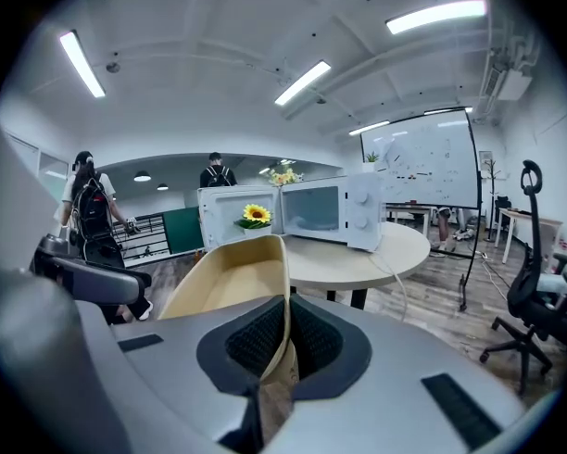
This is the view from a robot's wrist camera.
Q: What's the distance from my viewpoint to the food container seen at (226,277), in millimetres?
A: About 181 mm from the camera.
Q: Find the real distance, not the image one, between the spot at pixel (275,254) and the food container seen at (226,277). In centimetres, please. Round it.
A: That's roughly 8 cm.
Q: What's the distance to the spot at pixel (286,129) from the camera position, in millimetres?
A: 3615 mm.
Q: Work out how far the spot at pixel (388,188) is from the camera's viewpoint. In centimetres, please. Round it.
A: It's 129 cm away.
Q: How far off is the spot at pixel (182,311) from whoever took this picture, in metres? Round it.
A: About 0.12 m.
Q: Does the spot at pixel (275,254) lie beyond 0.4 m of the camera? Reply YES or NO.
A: NO
